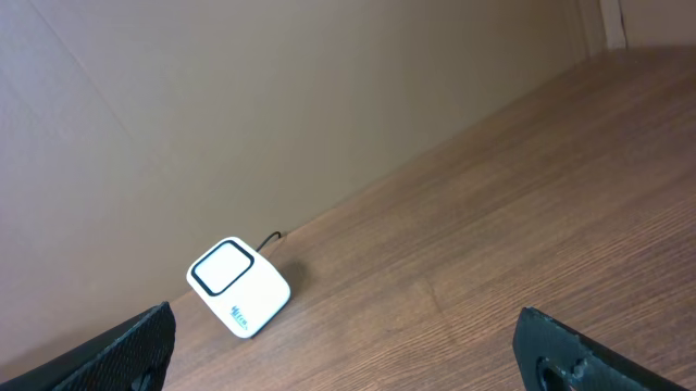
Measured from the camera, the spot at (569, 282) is 281 mm away.
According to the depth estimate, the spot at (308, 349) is 370 mm from the camera.
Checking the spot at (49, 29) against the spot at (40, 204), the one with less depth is the spot at (49, 29).
